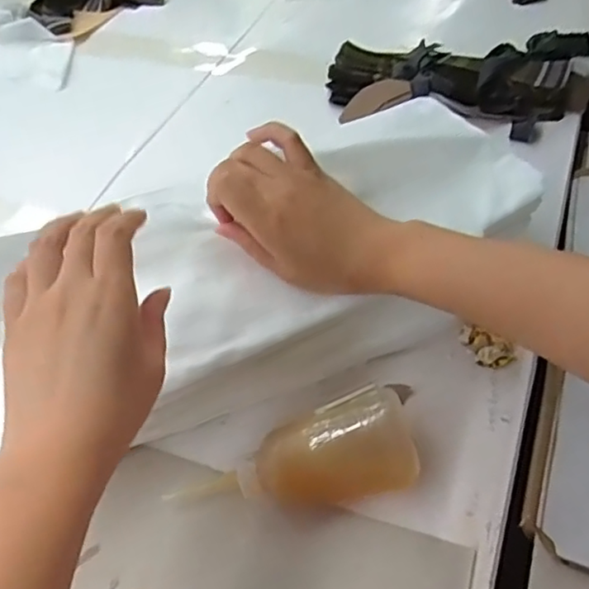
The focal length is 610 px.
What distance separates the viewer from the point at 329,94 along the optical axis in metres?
0.724

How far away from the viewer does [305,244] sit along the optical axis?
39.4cm

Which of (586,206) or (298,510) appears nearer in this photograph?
(298,510)

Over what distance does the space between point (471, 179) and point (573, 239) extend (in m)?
0.143

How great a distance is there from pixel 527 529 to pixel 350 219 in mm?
245

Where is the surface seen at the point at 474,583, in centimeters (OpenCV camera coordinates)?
(11.2, 18.0, 37.3)

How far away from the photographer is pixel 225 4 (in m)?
0.911

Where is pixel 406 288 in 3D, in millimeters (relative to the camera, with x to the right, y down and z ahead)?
(73, -4, 395)

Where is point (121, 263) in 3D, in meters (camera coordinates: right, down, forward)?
(-0.092, -0.016, 0.321)

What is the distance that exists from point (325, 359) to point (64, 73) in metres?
0.596

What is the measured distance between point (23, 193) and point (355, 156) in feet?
1.274

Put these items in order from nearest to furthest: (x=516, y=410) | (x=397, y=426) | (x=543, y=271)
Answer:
(x=543, y=271) < (x=397, y=426) < (x=516, y=410)

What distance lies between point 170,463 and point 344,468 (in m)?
0.135

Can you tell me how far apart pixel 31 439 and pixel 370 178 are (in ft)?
1.121

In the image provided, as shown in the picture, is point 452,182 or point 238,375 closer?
point 238,375

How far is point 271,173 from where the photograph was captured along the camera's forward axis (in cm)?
41.5

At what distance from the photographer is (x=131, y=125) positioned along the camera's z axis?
0.773 metres

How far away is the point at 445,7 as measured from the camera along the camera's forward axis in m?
0.859

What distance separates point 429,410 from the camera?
45.4 centimetres

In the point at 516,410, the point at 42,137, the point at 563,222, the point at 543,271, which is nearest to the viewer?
the point at 543,271

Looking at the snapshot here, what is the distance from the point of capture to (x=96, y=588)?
39.9cm

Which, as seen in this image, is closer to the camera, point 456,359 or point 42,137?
point 456,359

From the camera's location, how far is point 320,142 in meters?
0.663
